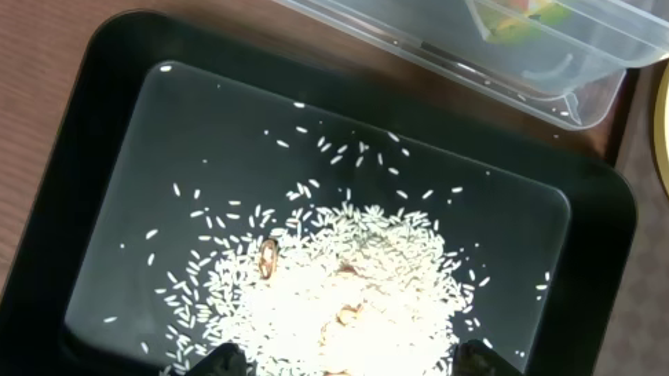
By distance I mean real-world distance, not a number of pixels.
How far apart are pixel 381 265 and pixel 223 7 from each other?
164 millimetres

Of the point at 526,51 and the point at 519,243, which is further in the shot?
the point at 519,243

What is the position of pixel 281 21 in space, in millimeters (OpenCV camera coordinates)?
(-29, -91, 249)

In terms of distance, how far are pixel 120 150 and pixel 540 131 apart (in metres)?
0.230

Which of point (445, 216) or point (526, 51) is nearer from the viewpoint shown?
point (526, 51)

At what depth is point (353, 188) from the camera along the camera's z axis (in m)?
0.244

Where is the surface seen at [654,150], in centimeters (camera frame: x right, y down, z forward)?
(18.5, -2.2, 25.3)

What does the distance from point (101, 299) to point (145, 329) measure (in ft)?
0.092

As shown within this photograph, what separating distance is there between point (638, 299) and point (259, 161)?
0.748 feet

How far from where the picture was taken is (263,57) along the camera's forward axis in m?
0.217

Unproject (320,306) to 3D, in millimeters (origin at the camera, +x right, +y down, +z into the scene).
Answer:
(-8, 63, 237)

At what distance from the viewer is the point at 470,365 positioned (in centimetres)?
7.8

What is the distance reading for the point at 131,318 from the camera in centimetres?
23.5

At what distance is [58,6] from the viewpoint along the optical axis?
246mm

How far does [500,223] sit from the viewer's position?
9.71 inches

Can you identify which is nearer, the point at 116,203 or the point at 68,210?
the point at 68,210

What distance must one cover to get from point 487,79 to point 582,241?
0.103m

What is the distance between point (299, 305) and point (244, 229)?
50mm

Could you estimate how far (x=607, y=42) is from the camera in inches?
6.73

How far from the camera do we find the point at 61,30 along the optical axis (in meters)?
0.246

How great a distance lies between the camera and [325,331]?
0.237 m
